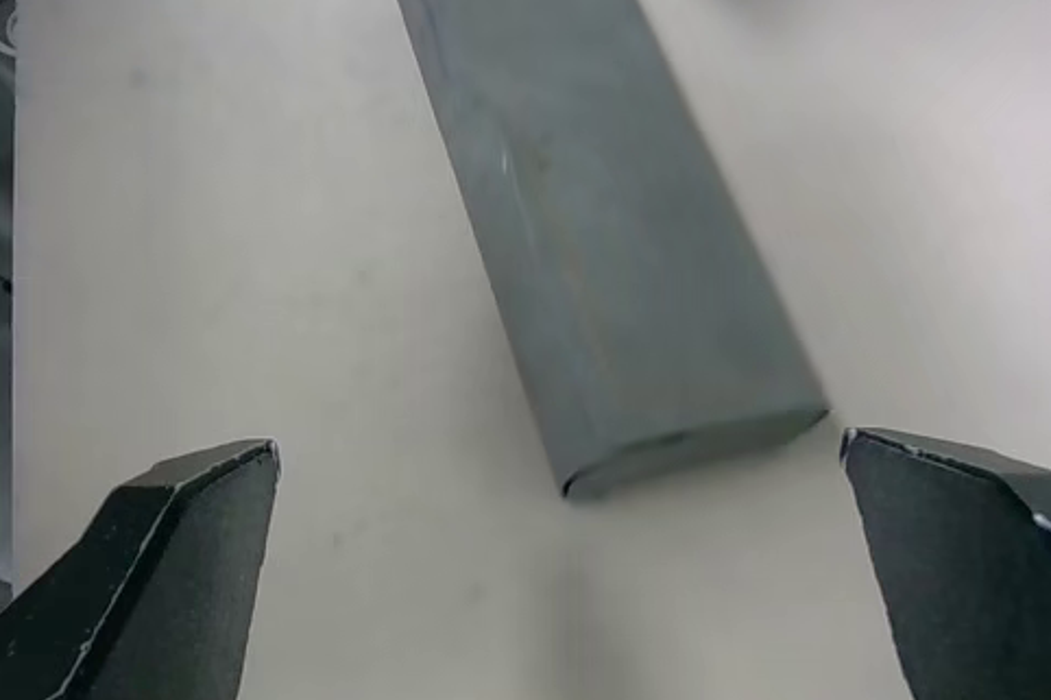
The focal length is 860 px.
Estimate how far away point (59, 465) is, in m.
0.179
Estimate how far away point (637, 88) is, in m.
0.197
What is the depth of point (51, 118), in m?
0.217
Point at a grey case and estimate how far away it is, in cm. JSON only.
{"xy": [655, 343], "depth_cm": 16.9}
